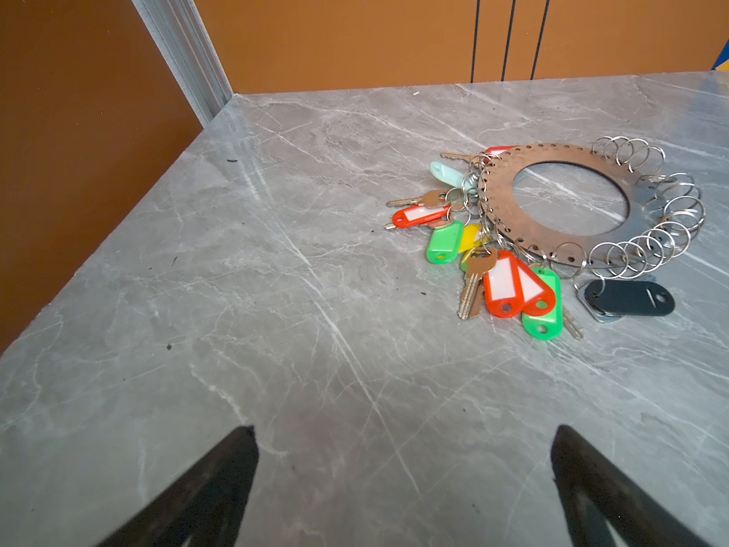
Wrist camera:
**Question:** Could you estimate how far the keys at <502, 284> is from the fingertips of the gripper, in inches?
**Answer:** Roughly 4.9 inches

